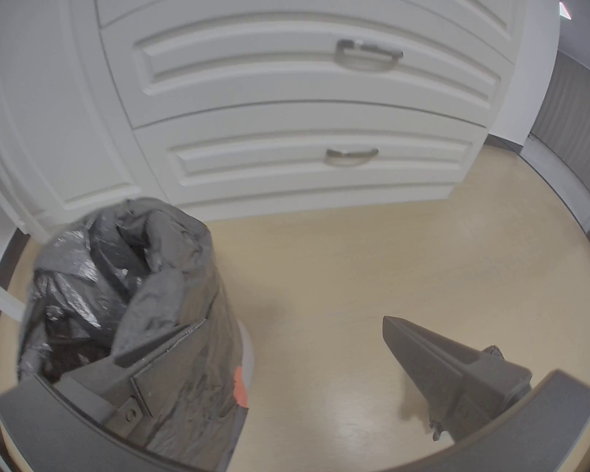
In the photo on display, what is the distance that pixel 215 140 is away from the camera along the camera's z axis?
0.289 m

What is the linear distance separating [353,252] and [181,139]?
40.6cm

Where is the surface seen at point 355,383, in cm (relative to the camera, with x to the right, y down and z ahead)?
(9.8, 23.7, 25.4)

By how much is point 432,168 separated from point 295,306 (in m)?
0.462

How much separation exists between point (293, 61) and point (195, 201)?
0.336 metres

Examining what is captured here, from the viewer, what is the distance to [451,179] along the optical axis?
434mm

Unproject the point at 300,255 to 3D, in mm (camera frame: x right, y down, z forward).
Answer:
(12, 42, 402)

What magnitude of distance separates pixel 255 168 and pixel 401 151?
0.311 meters

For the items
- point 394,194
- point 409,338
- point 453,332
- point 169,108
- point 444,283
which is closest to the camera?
point 409,338

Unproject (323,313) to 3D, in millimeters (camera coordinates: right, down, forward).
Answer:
(51, 140, 329)

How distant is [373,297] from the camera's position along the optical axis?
1.127 ft

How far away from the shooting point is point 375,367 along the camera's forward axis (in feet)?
0.873

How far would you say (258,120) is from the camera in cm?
27.4

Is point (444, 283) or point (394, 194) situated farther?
point (394, 194)

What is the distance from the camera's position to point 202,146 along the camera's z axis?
0.292 metres

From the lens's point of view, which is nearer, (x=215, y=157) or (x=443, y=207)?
(x=215, y=157)

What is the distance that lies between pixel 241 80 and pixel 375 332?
1.519ft

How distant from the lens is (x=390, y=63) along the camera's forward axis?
0.211m

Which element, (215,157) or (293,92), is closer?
(293,92)

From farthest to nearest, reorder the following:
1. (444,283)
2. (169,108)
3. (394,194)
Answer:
(394,194)
(444,283)
(169,108)

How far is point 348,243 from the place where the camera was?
419mm

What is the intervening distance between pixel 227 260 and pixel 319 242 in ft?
0.674

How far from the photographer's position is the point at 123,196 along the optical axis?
33.0 cm
